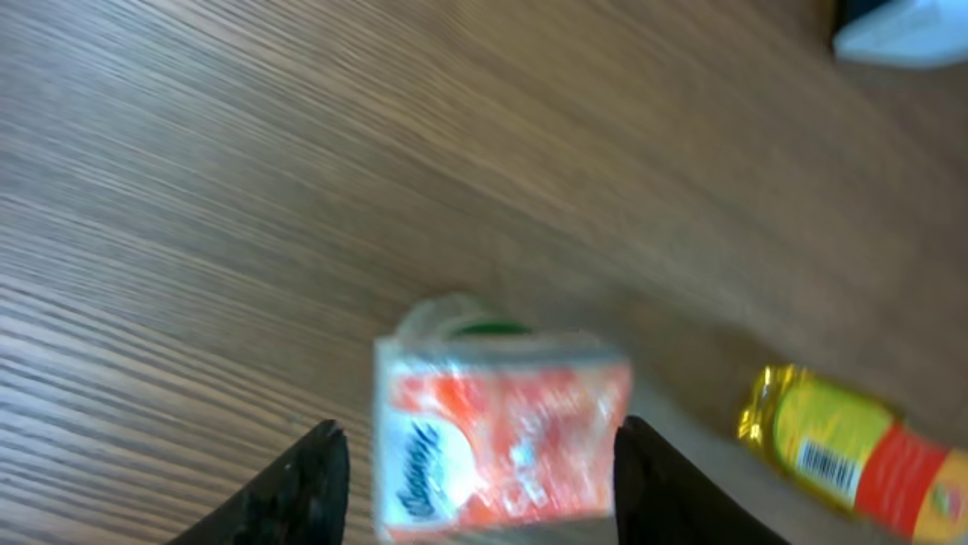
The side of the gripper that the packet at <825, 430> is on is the right.
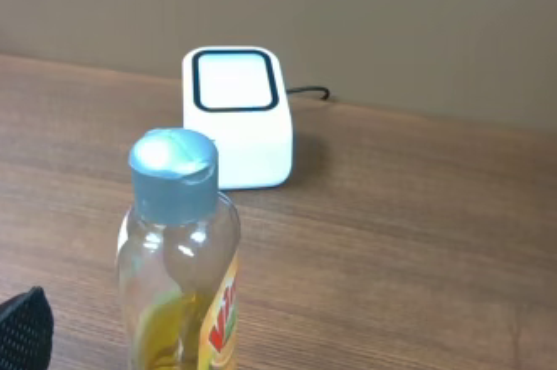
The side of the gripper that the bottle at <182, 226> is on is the left.
